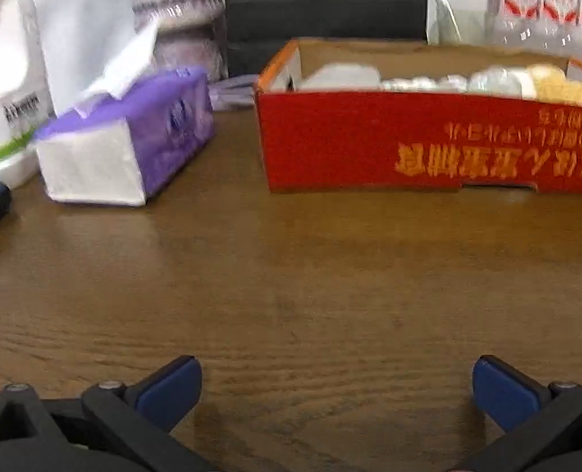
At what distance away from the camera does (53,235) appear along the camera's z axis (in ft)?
0.898

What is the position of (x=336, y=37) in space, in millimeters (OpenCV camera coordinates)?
(51, -248, 488)

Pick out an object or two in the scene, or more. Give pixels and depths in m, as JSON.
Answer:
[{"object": "red cardboard box", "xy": [465, 151], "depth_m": 0.254}]

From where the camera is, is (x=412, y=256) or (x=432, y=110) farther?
(x=432, y=110)

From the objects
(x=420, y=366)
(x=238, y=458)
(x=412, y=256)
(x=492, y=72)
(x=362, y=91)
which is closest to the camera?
(x=238, y=458)

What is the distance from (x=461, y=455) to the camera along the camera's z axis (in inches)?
4.88

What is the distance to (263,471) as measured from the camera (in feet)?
0.423

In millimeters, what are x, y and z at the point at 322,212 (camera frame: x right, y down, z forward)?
(19, -15, 262)

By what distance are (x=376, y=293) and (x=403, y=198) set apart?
0.093 meters

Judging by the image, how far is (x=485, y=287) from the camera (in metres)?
0.193

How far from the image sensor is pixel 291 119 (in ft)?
0.841

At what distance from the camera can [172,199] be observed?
29.6 cm

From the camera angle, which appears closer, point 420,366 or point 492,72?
point 420,366

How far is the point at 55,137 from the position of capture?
0.272 meters

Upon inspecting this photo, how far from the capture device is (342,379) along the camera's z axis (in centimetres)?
15.9

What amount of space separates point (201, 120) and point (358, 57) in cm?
19.2

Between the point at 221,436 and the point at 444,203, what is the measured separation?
0.639 feet

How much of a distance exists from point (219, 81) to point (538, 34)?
0.464 meters
